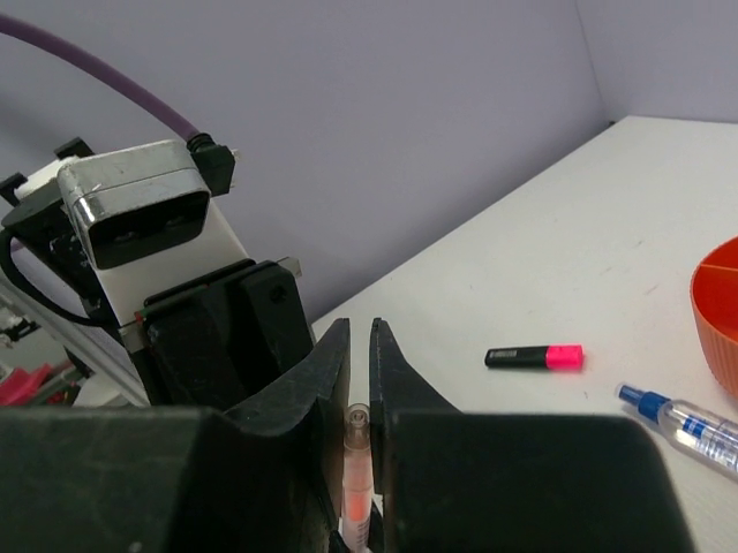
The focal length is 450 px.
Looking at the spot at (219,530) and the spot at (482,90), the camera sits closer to the spot at (219,530).
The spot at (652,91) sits 75.4 cm from the camera.
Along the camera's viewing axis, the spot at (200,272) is 18.6 cm out.
